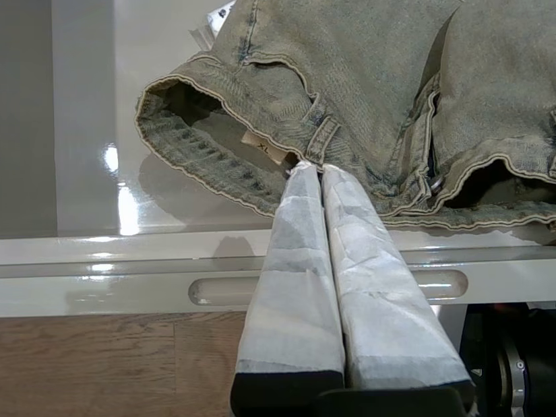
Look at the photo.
Of pixel (509, 131) and pixel (482, 65), the one in front from the camera's view is pixel (509, 131).
The segment joining pixel (509, 131) and pixel (231, 285) has a length of 17.7cm.
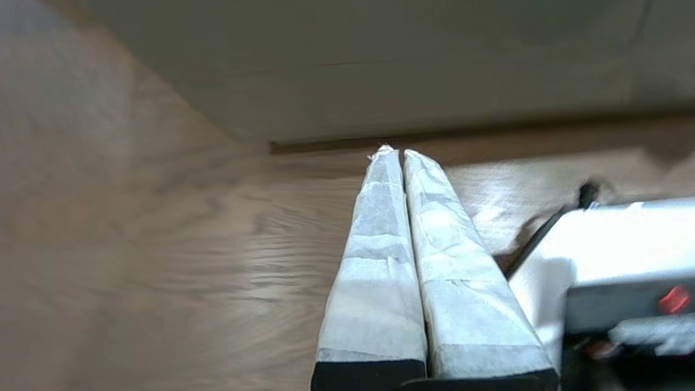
The segment joining pixel (627, 156) and pixel (284, 261) has a length of 64.7cm.
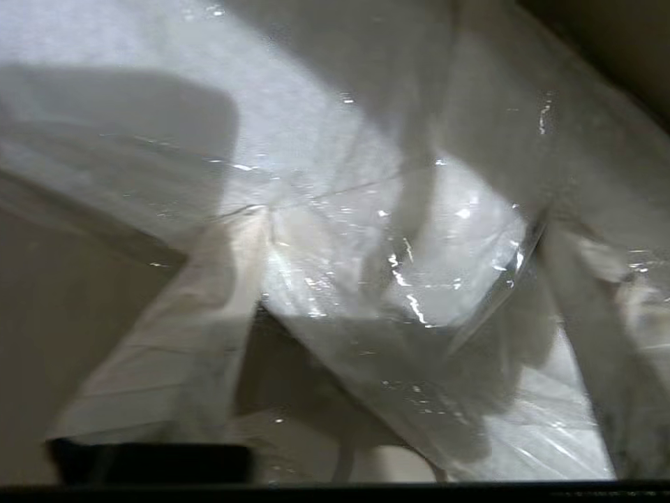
The segment joining pixel (237, 175) and pixel (315, 177) has a length of 2.4cm.
